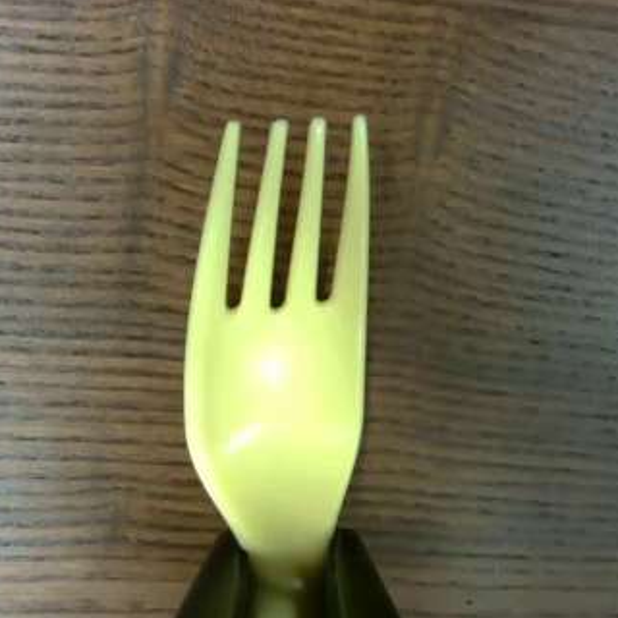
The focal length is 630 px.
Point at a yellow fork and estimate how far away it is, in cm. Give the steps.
Position in the image: (273, 358)
Edge pixels: (184, 394), (361, 401)
Size in pixels = sqrt((361 - 184)^2 + (401 - 394)^2) = 177 px
True size ≈ 2.4 cm
Depth = focal length * true size / size in pixels = 630 * 2.4 / 177 = 8.5 cm
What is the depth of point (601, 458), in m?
0.104
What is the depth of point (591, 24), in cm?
8.4
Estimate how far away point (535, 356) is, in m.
0.097
